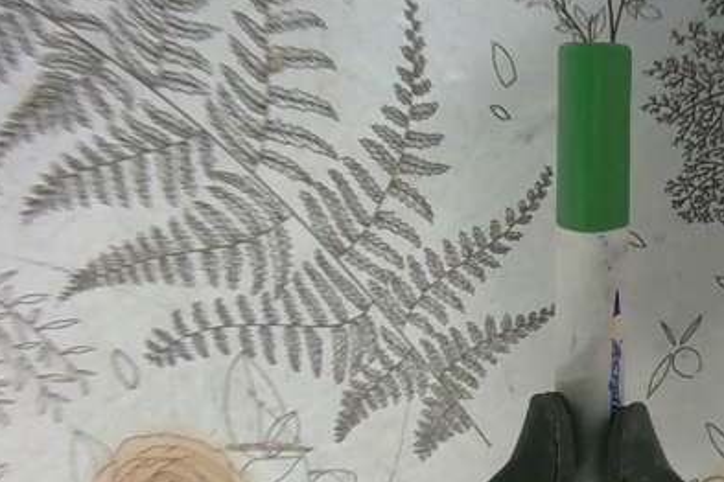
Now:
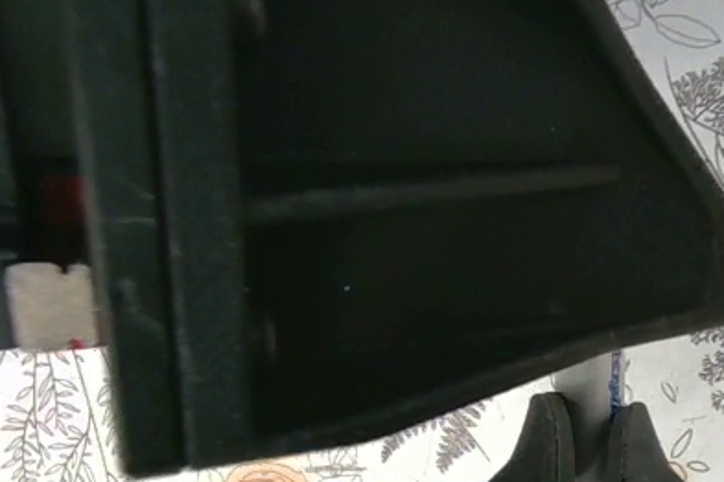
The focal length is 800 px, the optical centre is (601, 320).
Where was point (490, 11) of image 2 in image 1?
moved
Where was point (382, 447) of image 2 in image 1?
[336, 422]
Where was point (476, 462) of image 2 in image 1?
[471, 448]
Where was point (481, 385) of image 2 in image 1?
moved
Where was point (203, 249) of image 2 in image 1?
moved
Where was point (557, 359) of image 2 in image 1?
moved
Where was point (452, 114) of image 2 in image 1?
moved
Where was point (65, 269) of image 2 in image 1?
out of view
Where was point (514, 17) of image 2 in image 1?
moved
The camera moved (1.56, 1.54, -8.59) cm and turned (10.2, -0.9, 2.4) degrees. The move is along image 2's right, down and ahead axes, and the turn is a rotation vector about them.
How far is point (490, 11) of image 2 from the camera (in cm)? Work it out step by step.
Same point in image 1: it moved, so can't triangulate
Depth ≈ 8.5 cm
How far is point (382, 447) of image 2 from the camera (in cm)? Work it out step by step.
Same point in image 1: (336, 422)
Lens distortion: small
Without the rotation = (336, 422) rotated by (-10.2, 0.9, -2.4) degrees = (347, 582)
Disparity in y = 582 − 447 = 135 px
Pixels from centre = 582 − 320 = 262 px
Depth = (focal length × move down − pixels from centre × move ahead) ÷ disparity = (800 × 1.54 − 262 × (-8.59)) ÷ 135 = (1232 − (-2250.58)) ÷ 135 = 3482.58 ÷ 135 = 25.8 cm
